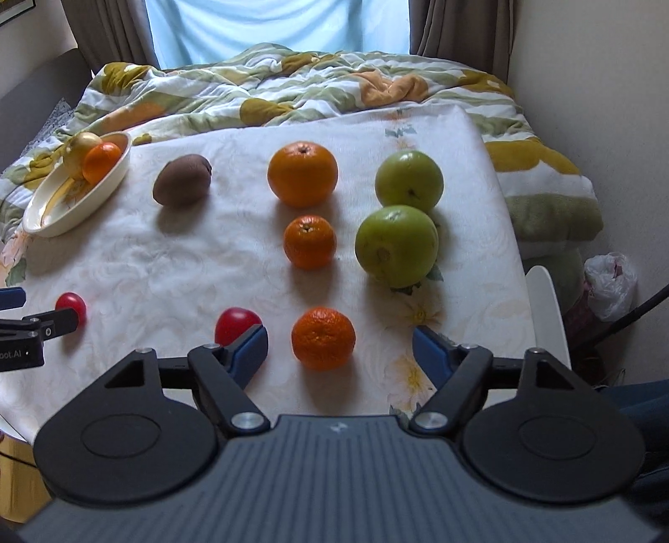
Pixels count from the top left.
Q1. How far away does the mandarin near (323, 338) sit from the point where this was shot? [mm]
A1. The mandarin near (323, 338) sits about 159mm away.

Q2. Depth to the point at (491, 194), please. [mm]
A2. 236mm from the camera.

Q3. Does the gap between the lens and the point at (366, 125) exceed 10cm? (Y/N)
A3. Y

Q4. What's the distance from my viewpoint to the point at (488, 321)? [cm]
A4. It's about 17.4cm away.

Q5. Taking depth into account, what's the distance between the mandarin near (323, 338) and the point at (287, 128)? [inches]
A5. Best guess: 11.0in.

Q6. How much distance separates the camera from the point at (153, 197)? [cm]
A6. 25.9cm, roughly.

